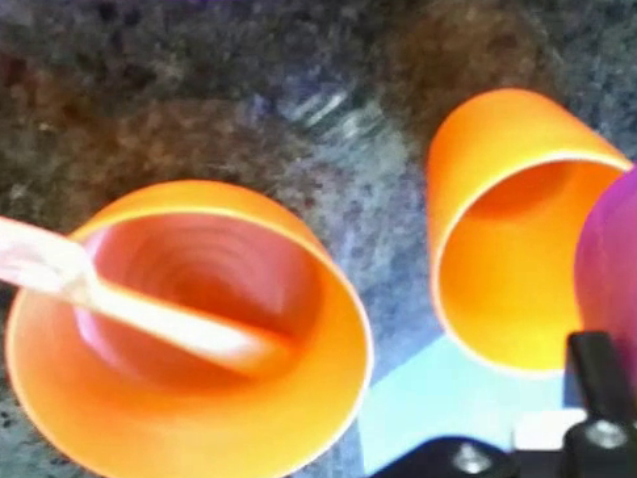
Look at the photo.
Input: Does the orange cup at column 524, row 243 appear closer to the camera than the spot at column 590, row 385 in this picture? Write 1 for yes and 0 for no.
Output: 0
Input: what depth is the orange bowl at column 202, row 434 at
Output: Around 38.1 centimetres.
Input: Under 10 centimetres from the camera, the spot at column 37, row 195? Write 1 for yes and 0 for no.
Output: 0
